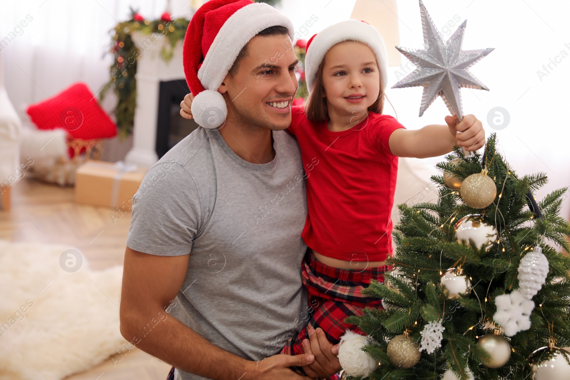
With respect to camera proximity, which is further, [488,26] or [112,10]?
[112,10]

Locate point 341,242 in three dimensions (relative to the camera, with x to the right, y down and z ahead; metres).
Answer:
(0.16, 0.15, 1.37)

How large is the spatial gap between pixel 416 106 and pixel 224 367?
2.69 metres

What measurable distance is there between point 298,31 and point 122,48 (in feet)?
5.47

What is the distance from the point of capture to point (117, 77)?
4488 mm

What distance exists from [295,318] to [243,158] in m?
0.52

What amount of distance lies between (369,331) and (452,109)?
1.63 ft

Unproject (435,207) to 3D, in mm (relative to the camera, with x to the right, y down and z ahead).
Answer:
(336, 40, 1035)

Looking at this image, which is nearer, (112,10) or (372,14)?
(372,14)

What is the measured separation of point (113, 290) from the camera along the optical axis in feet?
8.73

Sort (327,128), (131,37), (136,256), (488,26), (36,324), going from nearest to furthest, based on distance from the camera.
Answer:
1. (136,256)
2. (327,128)
3. (36,324)
4. (488,26)
5. (131,37)

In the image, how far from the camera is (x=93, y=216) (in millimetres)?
3752

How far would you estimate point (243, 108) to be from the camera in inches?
54.1

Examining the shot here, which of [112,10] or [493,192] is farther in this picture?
[112,10]

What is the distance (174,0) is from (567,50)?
3599 mm

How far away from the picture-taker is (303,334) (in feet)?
4.52

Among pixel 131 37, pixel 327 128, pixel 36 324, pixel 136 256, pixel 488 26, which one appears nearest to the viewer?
pixel 136 256

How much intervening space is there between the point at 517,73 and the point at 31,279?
3324 mm

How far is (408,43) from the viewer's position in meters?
3.36

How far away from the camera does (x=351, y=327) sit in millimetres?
1323

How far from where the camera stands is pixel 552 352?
875 millimetres

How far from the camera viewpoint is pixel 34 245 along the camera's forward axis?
3.03m

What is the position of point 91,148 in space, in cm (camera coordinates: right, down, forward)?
(-184, -39, 442)
